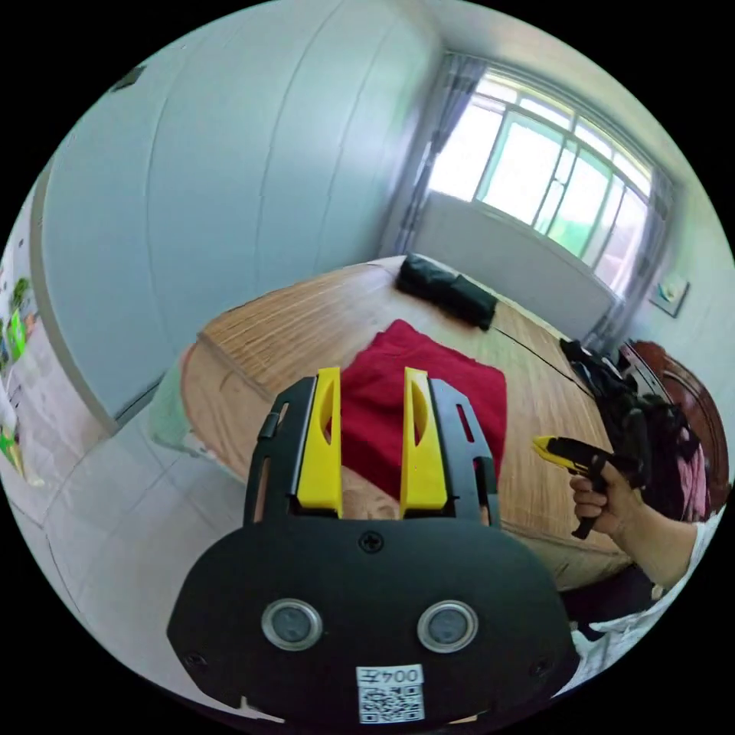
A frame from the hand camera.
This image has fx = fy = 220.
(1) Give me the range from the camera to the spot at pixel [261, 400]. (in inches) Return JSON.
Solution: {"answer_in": 14.6}
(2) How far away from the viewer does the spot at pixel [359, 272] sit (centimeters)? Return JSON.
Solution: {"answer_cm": 94.2}
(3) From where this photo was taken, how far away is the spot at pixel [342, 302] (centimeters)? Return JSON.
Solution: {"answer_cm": 69.6}
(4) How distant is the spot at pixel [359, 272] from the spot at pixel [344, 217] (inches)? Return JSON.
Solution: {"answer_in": 57.2}
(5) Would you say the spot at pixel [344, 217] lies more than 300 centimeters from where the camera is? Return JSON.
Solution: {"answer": false}
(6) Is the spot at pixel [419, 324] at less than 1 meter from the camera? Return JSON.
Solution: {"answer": true}
